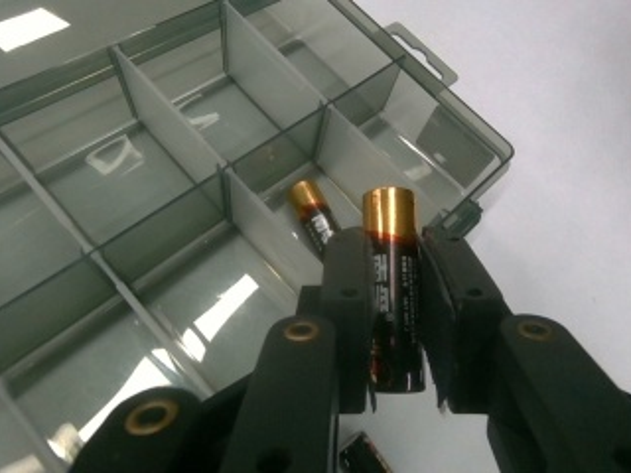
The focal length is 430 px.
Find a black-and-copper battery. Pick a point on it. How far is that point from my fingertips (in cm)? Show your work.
Where the fingertips would meet: pixel (387, 265), depth ≈ 11.4 cm
Black-and-copper battery: pixel (387, 202), depth ≈ 9.3 cm
Ahead = object depth - fingertip depth = 9.3 - 11.4 = -2.1 cm
Right of the fingertips ≈ -0.2 cm
Down from the fingertips ≈ -1.5 cm
Total distance = √(ahead² + right² + down²) = √((-2.1)² + (-0.2)² + (-1.5)²) = 2.6 cm
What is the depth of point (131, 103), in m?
0.178
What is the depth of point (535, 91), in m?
0.257
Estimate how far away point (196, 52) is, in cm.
20.8
